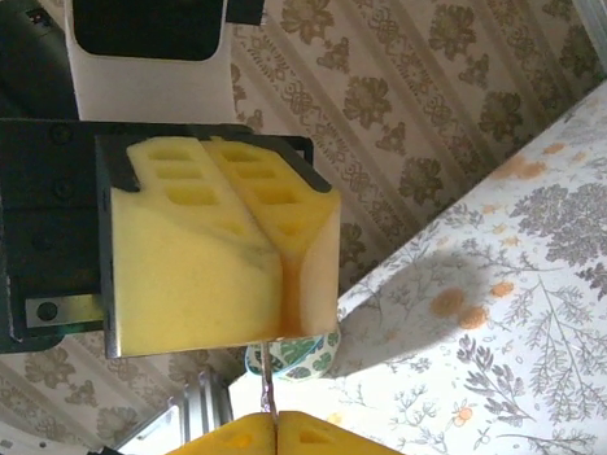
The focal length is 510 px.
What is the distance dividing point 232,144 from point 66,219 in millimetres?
53

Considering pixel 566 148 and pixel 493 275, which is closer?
pixel 493 275

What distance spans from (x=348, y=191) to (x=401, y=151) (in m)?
0.09

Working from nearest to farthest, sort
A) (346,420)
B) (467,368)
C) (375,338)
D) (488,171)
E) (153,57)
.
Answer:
(153,57), (467,368), (346,420), (375,338), (488,171)

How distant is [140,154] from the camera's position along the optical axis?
0.382 feet

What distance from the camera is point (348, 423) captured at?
47.4 cm

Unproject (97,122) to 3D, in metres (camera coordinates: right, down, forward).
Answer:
(-0.057, -0.029, 0.138)

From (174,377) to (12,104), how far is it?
0.60 metres

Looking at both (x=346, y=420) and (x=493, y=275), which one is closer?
(x=346, y=420)

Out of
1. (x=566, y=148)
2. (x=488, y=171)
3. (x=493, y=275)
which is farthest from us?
(x=488, y=171)

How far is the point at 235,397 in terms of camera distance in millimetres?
625

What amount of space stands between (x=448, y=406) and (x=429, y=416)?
1.7 centimetres

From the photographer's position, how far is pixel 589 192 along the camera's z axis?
0.52m

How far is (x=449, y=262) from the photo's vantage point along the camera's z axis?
571mm

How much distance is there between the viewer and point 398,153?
2.319 ft

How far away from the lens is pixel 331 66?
0.65 metres

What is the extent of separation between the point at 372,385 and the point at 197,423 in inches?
10.36

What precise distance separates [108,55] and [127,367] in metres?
0.64

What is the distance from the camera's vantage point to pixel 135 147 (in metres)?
0.12

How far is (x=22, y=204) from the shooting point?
0.13m

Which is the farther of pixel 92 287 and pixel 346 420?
pixel 346 420

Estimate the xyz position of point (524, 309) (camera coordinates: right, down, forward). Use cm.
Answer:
(19.2, 7.2, 45.2)

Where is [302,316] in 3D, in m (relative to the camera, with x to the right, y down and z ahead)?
(0.000, 0.016, 0.089)
